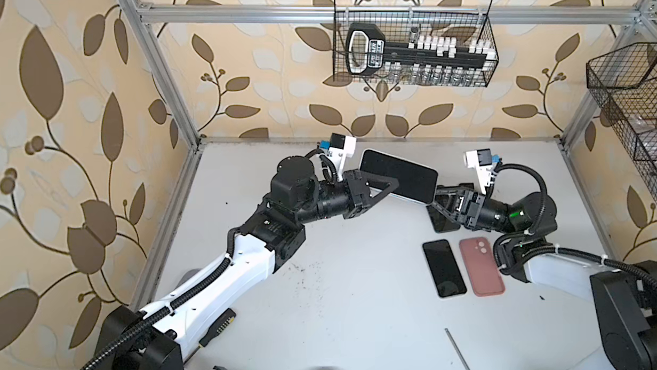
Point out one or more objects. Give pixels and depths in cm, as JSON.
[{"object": "middle phone in pink case", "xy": [447, 279], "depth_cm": 93.3}, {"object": "black socket set holder", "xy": [367, 53], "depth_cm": 85.1}]
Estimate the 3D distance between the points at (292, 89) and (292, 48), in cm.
12.5
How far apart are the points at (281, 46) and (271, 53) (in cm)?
3.5
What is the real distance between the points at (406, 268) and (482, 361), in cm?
25.4
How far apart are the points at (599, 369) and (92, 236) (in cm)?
93.7
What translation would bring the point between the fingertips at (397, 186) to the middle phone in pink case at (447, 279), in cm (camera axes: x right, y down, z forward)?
14.3, 22.5, 22.6
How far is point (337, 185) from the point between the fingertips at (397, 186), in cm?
11.4
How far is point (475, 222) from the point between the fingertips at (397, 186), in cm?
15.1
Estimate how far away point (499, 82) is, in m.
1.104
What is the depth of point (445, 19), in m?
0.922
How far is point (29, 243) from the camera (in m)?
0.664
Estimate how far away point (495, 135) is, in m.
1.249
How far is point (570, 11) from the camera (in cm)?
92.0
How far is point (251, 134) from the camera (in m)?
1.248
